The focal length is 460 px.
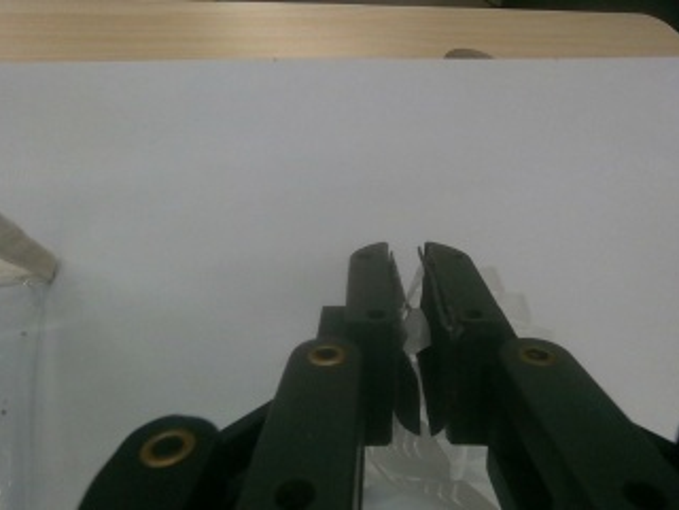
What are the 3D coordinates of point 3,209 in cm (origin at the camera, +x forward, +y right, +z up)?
(19.1, -13.6, 1.8)

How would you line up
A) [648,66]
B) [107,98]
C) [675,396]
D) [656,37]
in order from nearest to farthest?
1. [675,396]
2. [107,98]
3. [648,66]
4. [656,37]

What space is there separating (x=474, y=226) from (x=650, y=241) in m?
0.098

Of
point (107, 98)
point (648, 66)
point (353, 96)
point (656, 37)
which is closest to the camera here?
point (107, 98)

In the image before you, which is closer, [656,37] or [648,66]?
[648,66]

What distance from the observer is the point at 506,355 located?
0.069 m

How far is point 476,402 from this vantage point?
0.073m

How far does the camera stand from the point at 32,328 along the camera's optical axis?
0.540ft

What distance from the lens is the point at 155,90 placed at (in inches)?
9.61

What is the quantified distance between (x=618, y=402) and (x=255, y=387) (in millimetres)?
142

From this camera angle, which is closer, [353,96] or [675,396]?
[675,396]

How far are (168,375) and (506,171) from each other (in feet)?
0.635

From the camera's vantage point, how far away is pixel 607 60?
13.10 inches

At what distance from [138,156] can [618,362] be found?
0.231 meters

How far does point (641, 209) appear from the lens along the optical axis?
245 mm

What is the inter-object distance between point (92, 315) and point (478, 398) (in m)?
0.148

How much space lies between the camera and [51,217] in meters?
0.192

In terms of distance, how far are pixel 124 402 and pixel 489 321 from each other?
0.130m

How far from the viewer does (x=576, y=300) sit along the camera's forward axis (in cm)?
20.4

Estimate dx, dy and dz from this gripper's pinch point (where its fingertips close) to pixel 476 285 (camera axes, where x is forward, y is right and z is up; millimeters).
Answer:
(-24, 12, 1)

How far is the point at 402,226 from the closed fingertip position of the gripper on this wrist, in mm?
105

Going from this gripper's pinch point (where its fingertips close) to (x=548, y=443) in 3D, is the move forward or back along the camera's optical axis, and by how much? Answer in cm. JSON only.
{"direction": "back", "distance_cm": 6.1}

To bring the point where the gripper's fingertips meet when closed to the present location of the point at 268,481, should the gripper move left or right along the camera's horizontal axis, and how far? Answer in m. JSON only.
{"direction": "left", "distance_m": 0.022}

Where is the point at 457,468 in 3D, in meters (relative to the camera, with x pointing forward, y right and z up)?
(0.143, 0.037, -0.067)

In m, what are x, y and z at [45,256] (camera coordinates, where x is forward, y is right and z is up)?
(0.171, -0.106, 0.000)

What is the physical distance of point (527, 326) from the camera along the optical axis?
193mm

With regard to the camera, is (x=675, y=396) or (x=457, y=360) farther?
(x=675, y=396)
